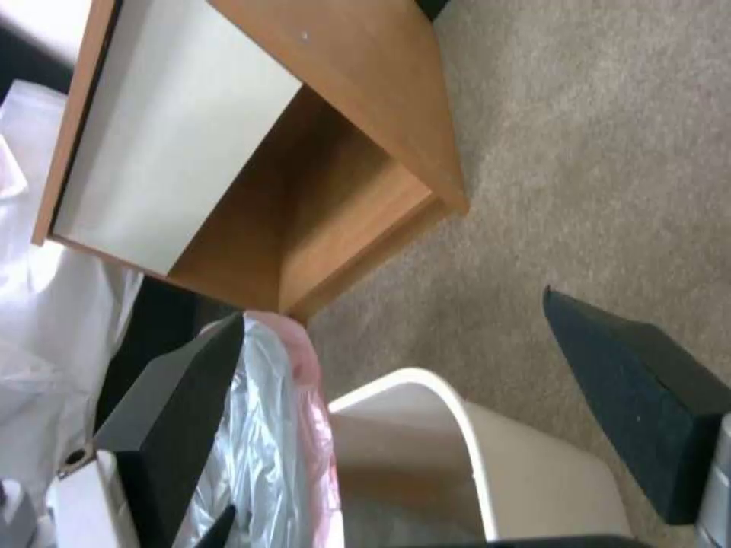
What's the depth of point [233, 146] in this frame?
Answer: Approximately 40.8 centimeters
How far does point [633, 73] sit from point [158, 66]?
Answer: Approximately 49.3 centimeters
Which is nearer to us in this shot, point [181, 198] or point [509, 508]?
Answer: Point [509, 508]
